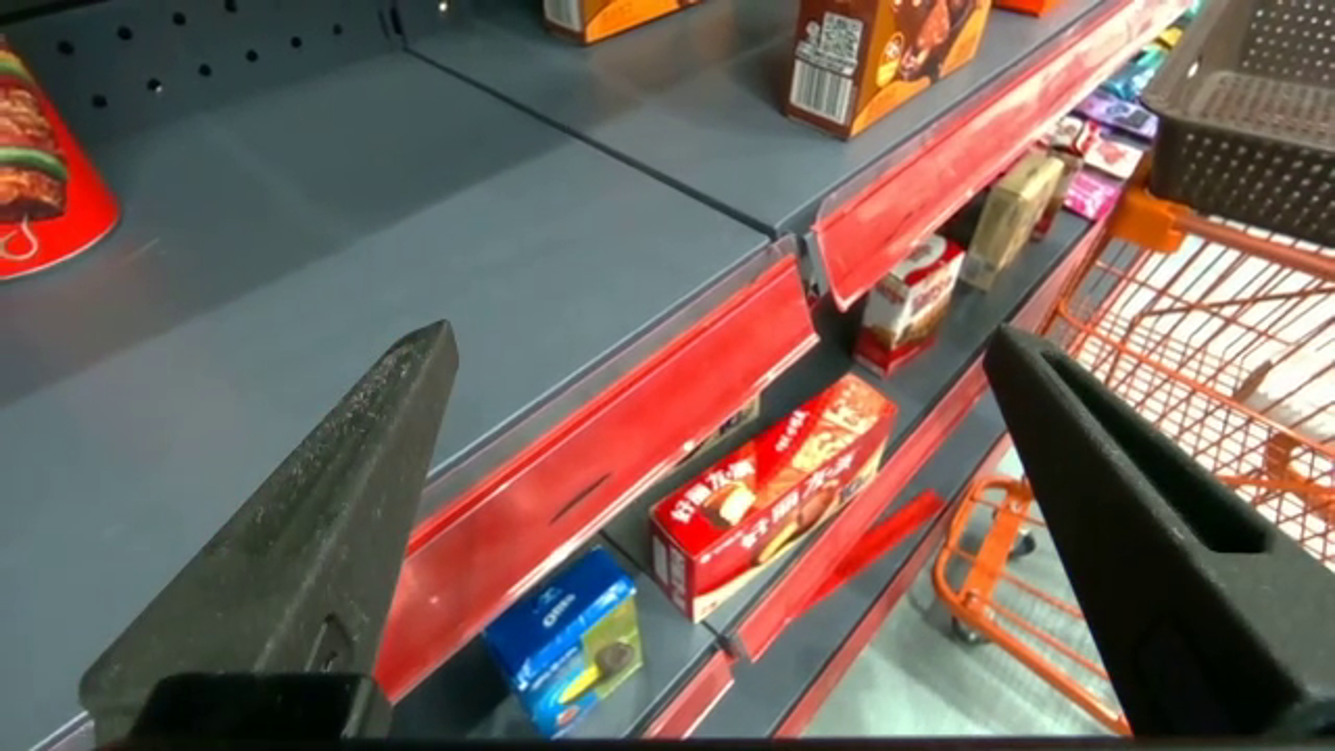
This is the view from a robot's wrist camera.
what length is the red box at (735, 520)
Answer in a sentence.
The actual length of the red box at (735, 520) is close to 256 mm.
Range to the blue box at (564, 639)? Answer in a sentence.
Looking through the camera, the blue box at (564, 639) is about 460 mm away.
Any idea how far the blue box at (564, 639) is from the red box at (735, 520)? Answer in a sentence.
The blue box at (564, 639) and the red box at (735, 520) are 163 mm apart.
